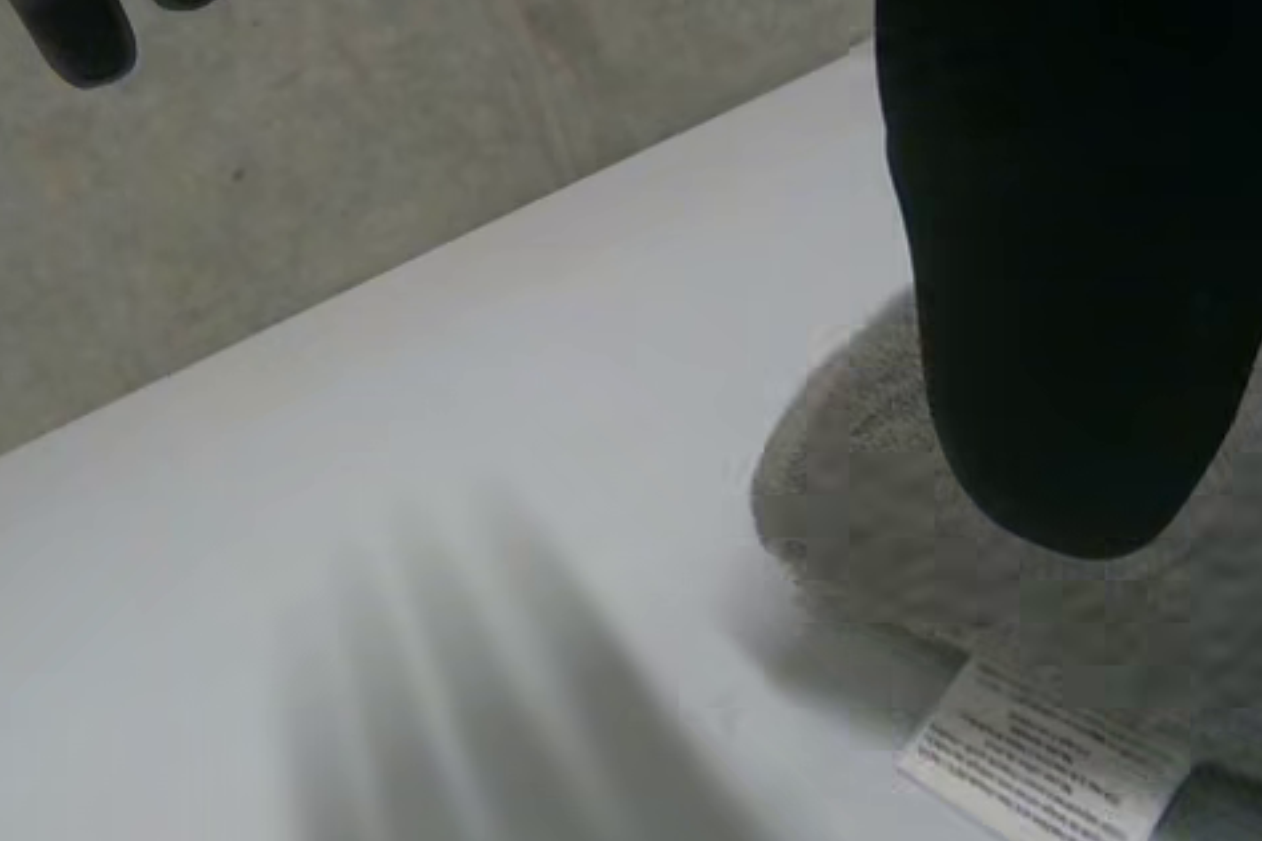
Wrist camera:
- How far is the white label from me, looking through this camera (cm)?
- roughly 18.8 centimetres
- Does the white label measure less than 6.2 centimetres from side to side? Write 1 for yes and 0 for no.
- 1
